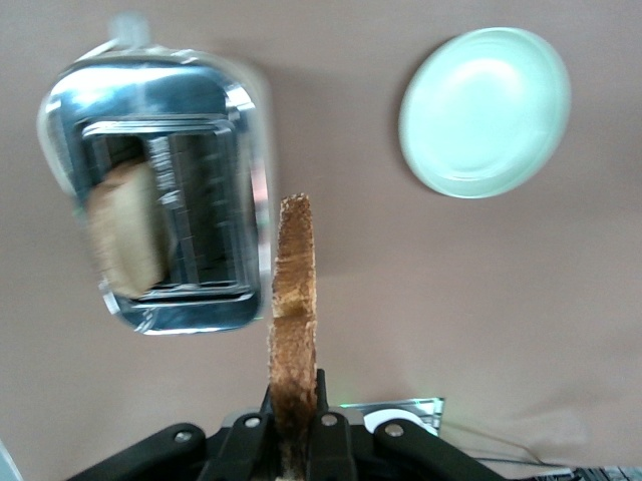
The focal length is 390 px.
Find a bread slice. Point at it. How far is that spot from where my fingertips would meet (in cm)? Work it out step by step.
Where the fingertips would meet: at (299, 391), depth ≈ 16.4 cm
Bread slice: at (294, 302), depth ≈ 13.5 cm
Forward = object depth - fingertip depth = 13.5 - 16.4 = -2.9 cm
Right of the fingertips ≈ 0.0 cm
Down from the fingertips ≈ -4.2 cm
Distance = √(forward² + right² + down²) = √((-2.9)² + 0.0² + (-4.2)²) = 5.1 cm
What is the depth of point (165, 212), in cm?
32.2
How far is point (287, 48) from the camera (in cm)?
43.5
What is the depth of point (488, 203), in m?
0.539
